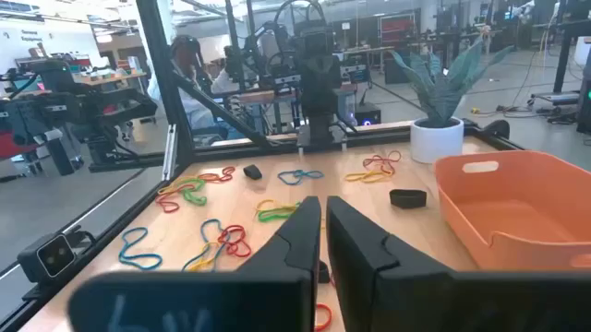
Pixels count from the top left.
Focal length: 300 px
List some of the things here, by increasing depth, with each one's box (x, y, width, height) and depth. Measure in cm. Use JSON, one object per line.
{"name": "black camera", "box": [18, 234, 58, 49], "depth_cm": 37.4}
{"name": "orange plastic bin", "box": [435, 151, 156, 119], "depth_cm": 40.5}
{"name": "red rubber band", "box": [218, 225, 33, 32], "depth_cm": 41.9}
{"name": "blue rubber band", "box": [118, 227, 45, 43], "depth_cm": 42.3}
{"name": "green rubber band", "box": [258, 208, 36, 14], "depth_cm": 48.7}
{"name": "green potted plant", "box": [392, 37, 121, 126], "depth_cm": 56.9}
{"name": "red rubber band", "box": [155, 184, 40, 29], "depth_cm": 57.2}
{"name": "yellow rubber band", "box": [344, 171, 49, 13], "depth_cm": 58.3}
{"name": "green rubber band", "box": [178, 179, 29, 28], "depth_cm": 60.4}
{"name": "blue rubber band", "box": [277, 170, 47, 15], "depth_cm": 63.2}
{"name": "red rubber band", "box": [363, 150, 39, 24], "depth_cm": 63.4}
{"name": "yellow rubber band", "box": [158, 176, 40, 19], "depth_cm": 65.8}
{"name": "red rubber band", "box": [198, 166, 37, 17], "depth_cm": 70.4}

